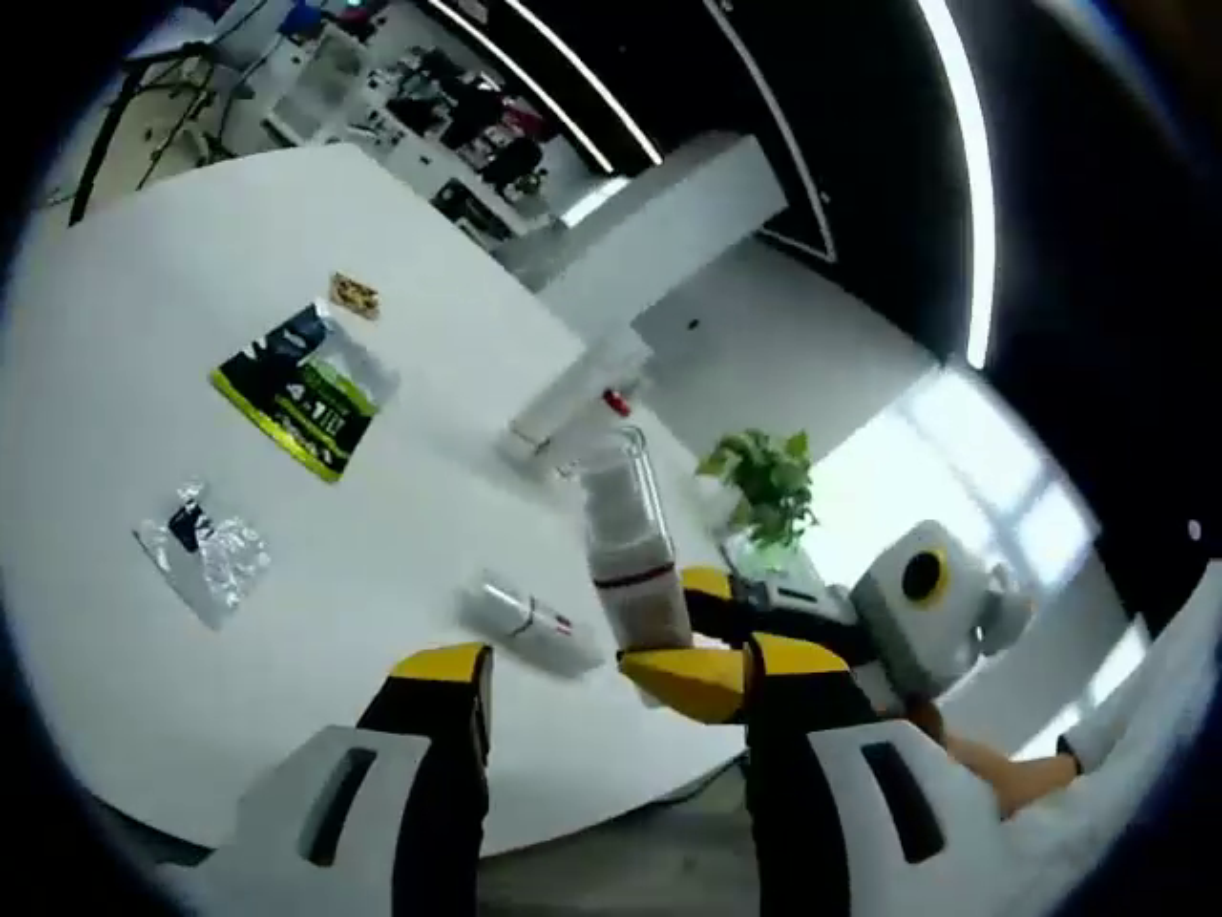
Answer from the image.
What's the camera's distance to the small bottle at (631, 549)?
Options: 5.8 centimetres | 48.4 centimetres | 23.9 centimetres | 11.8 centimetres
11.8 centimetres
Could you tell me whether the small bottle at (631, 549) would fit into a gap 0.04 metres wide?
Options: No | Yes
Yes
